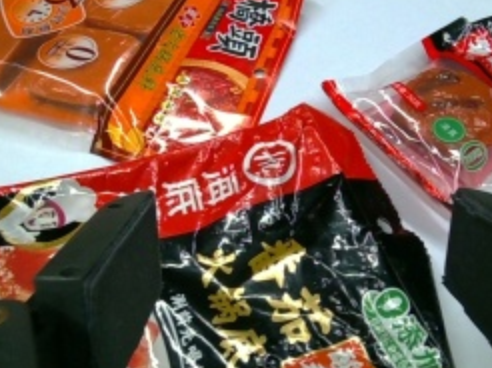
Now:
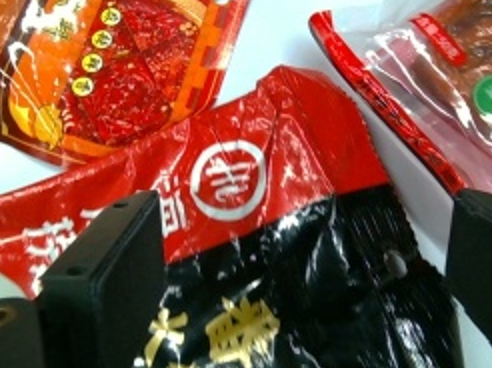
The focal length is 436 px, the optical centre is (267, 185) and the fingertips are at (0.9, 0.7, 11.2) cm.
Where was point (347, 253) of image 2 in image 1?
[352, 210]
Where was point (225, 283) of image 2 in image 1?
[264, 230]
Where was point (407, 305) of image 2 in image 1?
[394, 250]
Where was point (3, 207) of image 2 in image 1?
[108, 175]
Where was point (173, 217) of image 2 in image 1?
[229, 187]
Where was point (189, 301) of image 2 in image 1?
[237, 244]
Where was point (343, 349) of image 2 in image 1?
[350, 268]
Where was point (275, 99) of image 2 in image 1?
[301, 118]
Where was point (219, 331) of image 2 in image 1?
[259, 262]
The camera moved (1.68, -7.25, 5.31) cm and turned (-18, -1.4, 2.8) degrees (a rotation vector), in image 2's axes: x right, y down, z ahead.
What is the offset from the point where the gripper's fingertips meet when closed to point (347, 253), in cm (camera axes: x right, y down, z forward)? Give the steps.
Same point in image 1: (352, 210)
Lens distortion: small
With the camera's turn undone = (352, 210) rotated by (18, 1.4, -2.8) degrees = (364, 66)
Disparity in y = 66 - 253 = -187 px
Pixels from centre = 66 - 185 = -119 px
Depth = (focal length * move down - pixels from centre * move ahead) / disparity = (436 * (-7.25) - (-119) * 5.31) / (-187) = (-3161 - (-631.89)) / (-187) = -2529.11 / (-187) = 13.5 cm
Right of the camera = (x - centre x) * depth / focal length = (347 - 267) * 13.5 / 436 = 2.5 cm
Down from the camera = (y - centre y) * depth / focal length = (253 - 185) * 13.5 / 436 = 2.1 cm
Offset = (right, down, depth) - fingertips = (2.5, 2.1, 13.5) - (0.9, 0.7, 11.2) = (1.6, 1.4, 2.3) cm
Between the fingers? no
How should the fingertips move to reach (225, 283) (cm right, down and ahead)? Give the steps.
Same point in image 1: (264, 230)
Lens distortion: small
With the camera's turn undone = (264, 230) rotated by (18, 1.4, -2.8) degrees = (274, 91)
Disparity in y = 91 - 283 = -192 px
Pixels from centre = 91 - 185 = -94 px
Depth = (focal length * move down - pixels from centre * move ahead) / disparity = (436 * (-7.25) - (-94) * 5.31) / (-192) = (-3161 - (-499.14)) / (-192) = -2661.86 / (-192) = 13.9 cm
Right of the camera = (x - centre x) * depth / focal length = (225 - 267) * 13.9 / 436 = -1.3 cm
Down from the camera = (y - centre y) * depth / focal length = (283 - 185) * 13.9 / 436 = 3.1 cm
Offset = (right, down, depth) - fingertips = (-1.3, 3.1, 13.9) - (0.9, 0.7, 11.2) = (-2.2, 2.4, 2.7) cm
Between the fingers? no
